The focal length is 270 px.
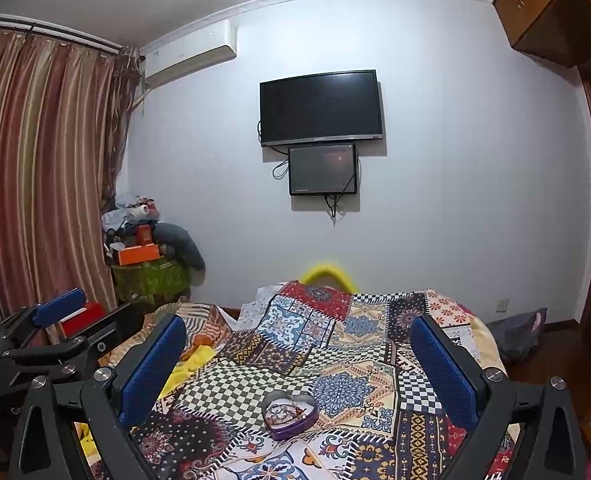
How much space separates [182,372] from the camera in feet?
1.91

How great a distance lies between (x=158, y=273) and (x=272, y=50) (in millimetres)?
1704

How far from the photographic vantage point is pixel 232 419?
0.40 meters

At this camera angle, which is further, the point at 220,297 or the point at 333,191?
the point at 220,297

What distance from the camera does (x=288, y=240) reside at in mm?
1695

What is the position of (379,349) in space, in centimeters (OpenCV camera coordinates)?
(21.3, 27.4, 60.8)

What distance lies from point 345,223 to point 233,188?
771mm

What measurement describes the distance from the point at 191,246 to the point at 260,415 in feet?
4.99

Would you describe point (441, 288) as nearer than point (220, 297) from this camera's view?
Yes

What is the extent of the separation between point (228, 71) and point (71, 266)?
1780mm

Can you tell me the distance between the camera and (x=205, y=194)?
180.4cm

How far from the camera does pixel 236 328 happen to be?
2.611 feet

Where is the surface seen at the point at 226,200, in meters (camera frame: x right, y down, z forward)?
(-0.470, -0.270, 1.767)

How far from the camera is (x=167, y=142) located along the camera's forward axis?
1.84 m

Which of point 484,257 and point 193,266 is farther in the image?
point 193,266

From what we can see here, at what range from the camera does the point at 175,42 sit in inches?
60.71

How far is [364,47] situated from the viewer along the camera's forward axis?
132.8cm
